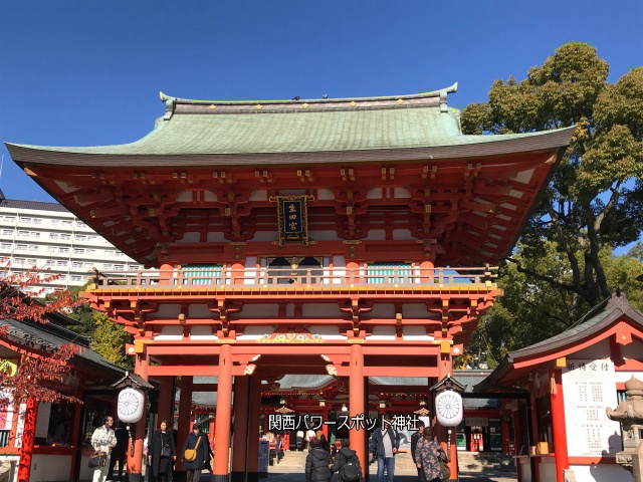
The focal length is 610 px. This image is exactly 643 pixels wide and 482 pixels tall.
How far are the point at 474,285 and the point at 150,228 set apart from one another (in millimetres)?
9226

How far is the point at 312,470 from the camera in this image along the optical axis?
33.0 ft

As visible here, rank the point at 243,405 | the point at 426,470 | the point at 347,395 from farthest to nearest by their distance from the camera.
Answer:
1. the point at 347,395
2. the point at 243,405
3. the point at 426,470

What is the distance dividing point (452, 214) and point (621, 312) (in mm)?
4784

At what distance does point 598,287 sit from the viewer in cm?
2620

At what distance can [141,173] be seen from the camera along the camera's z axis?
15.9 meters

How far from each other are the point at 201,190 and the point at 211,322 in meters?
3.59

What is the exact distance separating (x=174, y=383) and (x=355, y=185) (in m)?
7.73

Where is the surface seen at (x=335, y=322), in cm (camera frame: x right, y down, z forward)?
(35, 213, 1590)

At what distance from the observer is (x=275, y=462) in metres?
33.5

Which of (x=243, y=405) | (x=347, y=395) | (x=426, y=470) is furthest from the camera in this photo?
(x=347, y=395)

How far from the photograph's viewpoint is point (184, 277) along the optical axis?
16.9m

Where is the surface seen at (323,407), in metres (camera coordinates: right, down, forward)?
(0.09, 9.88, 36.28)

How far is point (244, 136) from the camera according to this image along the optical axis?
2069cm

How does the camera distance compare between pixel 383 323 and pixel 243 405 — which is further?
pixel 243 405

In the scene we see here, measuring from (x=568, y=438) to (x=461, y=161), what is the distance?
22.9 feet

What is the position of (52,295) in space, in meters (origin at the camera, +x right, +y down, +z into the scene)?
(-8.34, 1.70, 18.95)

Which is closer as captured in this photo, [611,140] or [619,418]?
[619,418]

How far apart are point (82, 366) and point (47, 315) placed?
6.32 m

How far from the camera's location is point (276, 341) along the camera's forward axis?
1609 cm

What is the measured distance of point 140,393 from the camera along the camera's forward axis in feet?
49.3

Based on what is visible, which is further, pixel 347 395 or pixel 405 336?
pixel 347 395

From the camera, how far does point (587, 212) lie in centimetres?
2441
